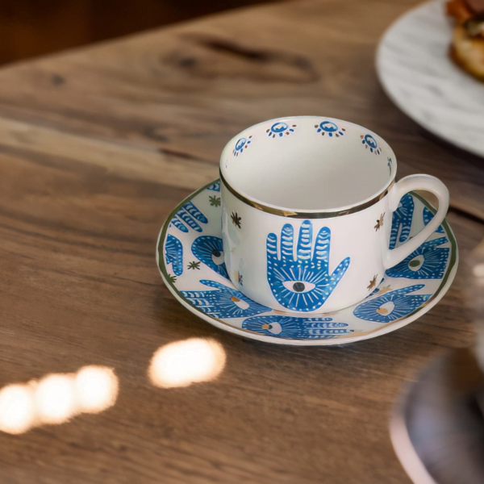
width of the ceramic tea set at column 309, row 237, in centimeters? Maybe 14.3 cm.
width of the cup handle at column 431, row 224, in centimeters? Maybe 2.7 cm.
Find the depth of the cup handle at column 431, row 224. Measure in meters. Maybe 0.453 m.
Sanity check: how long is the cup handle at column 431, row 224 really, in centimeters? About 4.9 cm.
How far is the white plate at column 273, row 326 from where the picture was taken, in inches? Depth: 17.0 in.
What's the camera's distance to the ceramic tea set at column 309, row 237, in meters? About 0.418 m.
